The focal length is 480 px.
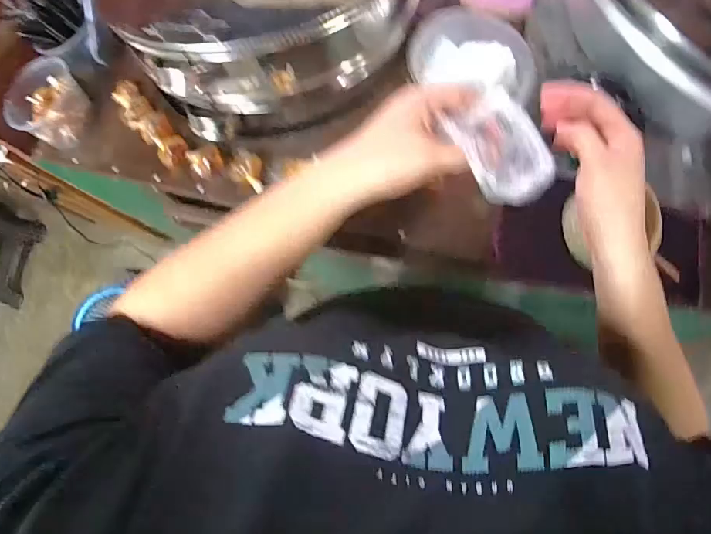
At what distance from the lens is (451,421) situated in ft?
0.759

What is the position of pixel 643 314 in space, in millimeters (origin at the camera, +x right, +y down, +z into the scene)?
(211, 39, 302)

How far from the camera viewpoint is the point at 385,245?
54.1 centimetres

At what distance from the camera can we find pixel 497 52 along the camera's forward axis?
52.8 centimetres

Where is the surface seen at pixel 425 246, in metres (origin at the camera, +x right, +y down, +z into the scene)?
(0.080, -0.023, 0.540)

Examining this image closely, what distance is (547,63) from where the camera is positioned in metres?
0.566

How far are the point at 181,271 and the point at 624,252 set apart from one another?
31.7 centimetres

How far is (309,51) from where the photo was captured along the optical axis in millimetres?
524

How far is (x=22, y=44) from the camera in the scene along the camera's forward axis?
1.621ft

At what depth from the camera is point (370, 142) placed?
33.8cm

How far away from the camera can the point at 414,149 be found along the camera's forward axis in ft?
1.103

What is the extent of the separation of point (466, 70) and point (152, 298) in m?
0.453

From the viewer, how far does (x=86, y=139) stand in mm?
596

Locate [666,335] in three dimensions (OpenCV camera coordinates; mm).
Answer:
(240, 58, 309)
